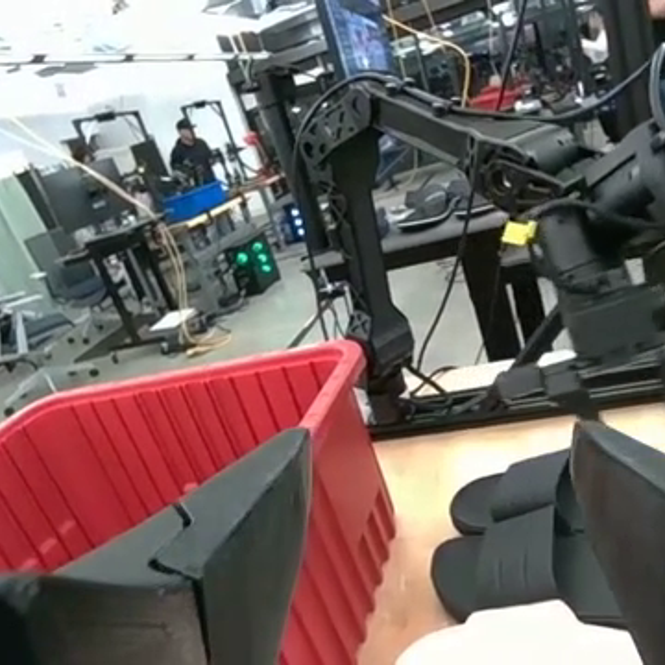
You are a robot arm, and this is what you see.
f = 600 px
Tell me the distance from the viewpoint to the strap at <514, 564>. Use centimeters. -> 46.3
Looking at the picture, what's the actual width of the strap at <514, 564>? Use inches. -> 2.4
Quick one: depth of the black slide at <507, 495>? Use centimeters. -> 54.3
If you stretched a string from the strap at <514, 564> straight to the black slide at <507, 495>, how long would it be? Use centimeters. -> 8.7
